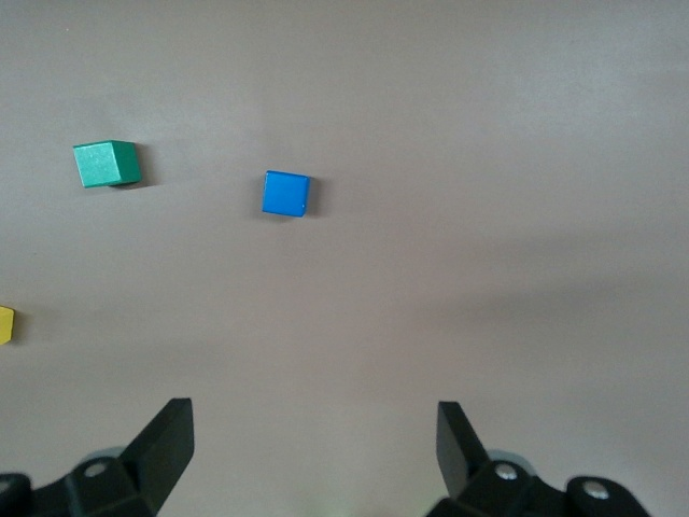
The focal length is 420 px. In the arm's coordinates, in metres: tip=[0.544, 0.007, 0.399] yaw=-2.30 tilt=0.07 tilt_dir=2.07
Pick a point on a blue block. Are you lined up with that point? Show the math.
Blue block: at (285, 193)
Spot straight below the gripper: (342, 250)
Offset right in the image ≈ -0.066 m
Offset up in the image ≈ 0.078 m
Image right, in the arm's axes = (cos(yaw), sin(yaw)) = (cos(-2.30), sin(-2.30)) = (-0.666, -0.746)
Image up, in the arm's axes = (-sin(yaw), cos(yaw)) = (0.746, -0.666)
Move = offset right · image right + offset up · image up = -0.066 · (-0.666, -0.746) + 0.078 · (0.746, -0.666) = (0.102, -0.003) m
New position = tip + move = (0.544, 0.007) + (0.102, -0.003) = (0.646, 0.004) m
Distance to move = √(0.102² + (-0.003)²) = 0.102 m
Lined up (within 0.02 m)? 0.102 ≥ 0.02, so no
